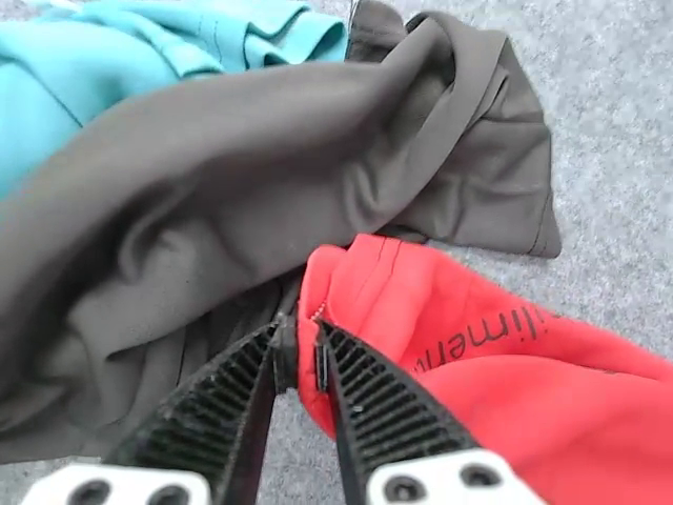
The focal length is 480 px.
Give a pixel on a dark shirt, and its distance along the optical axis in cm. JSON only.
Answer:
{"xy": [263, 159], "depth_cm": 16.1}

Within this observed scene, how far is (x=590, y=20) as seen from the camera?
0.273 m

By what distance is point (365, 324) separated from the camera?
0.155 metres

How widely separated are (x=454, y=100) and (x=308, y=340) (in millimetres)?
124

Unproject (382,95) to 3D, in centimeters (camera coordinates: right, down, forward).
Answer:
(2.1, -5.8, 18.2)

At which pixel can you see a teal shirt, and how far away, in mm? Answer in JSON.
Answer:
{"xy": [126, 53], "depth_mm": 155}

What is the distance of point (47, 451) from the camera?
0.173 meters

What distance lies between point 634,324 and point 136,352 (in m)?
0.252

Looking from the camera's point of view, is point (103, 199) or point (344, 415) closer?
point (344, 415)

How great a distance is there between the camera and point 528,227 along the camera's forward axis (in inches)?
9.53

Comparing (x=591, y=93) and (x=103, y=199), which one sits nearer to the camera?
(x=103, y=199)

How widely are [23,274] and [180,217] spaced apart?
0.046 meters

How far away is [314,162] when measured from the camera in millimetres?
180

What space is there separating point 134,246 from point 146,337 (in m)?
0.029

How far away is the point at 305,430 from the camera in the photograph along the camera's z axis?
8.86 inches

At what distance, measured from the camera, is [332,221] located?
7.80 inches

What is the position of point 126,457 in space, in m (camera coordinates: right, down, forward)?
(-0.033, 0.035, 0.080)

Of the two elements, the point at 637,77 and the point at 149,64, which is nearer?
the point at 149,64

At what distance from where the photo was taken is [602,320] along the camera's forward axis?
25.7 cm
